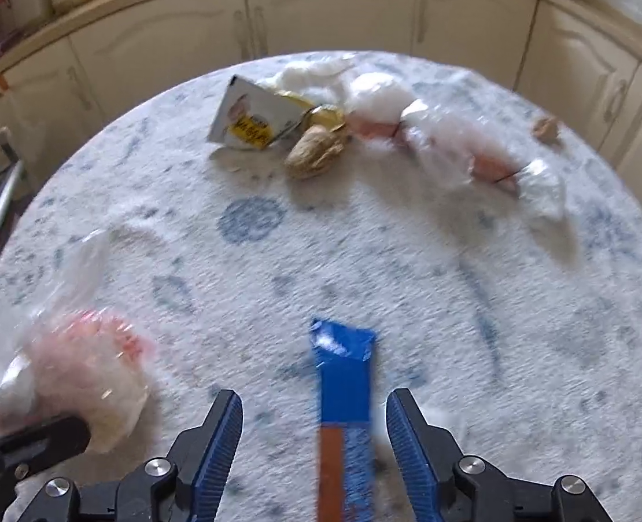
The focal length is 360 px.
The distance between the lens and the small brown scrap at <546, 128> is 25 cm.
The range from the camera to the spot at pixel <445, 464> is 7 cm.
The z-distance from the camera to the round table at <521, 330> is 16 cm.
